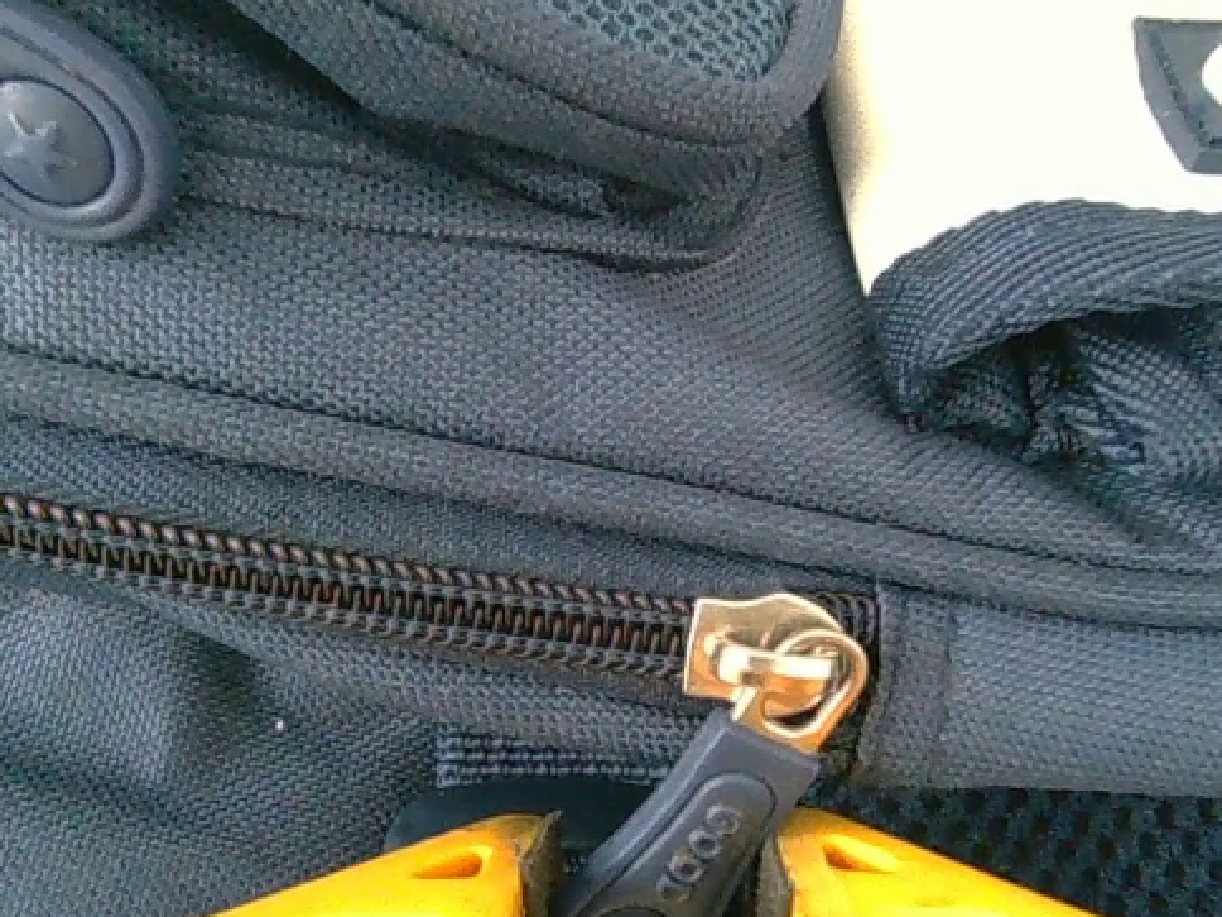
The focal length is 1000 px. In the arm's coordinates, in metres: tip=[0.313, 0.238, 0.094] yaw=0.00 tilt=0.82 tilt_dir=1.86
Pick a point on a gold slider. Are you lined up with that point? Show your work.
Gold slider: at (773, 658)
Going straight down, the gripper lands at: (655, 858)
Offset right in the image ≈ 0.015 m
Offset up in the image ≈ 0.016 m
Image right, in the arm's axes = (cos(yaw), sin(yaw)) = (cos(0.00), sin(0.00)) = (1.000, 0.000)
Image up, in the arm's axes = (-sin(yaw), cos(yaw)) = (0.000, 1.000)
Move = offset right × image right + offset up × image up = 0.015 × (1.000, 0.000) + 0.016 × (0.000, 1.000) = (0.015, 0.016) m
Target = tip + move = (0.313, 0.238) + (0.015, 0.016) = (0.328, 0.254) m
Length of the move = √(0.015² + 0.016²) = 0.022 m
Lined up (within 0.02 m)? 0.022 ≥ 0.02, so no
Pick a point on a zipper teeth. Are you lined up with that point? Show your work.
Zipper teeth: at (225, 551)
Going straight down, the gripper lands at: (655, 858)
Offset right in the image ≈ -0.028 m
Offset up in the image ≈ 0.024 m
Image right, in the arm's axes = (cos(yaw), sin(yaw)) = (cos(0.00), sin(0.00)) = (1.000, 0.000)
Image up, in the arm's axes = (-sin(yaw), cos(yaw)) = (0.000, 1.000)
Move = offset right × image right + offset up × image up = -0.028 × (1.000, 0.000) + 0.024 × (0.000, 1.000) = (-0.028, 0.024) m
Target = tip + move = (0.313, 0.238) + (-0.028, 0.024) = (0.285, 0.262) m
Length of the move = √((-0.028)² + 0.024²) = 0.037 m
Lined up (within 0.02 m)? 0.037 ≥ 0.02, so no
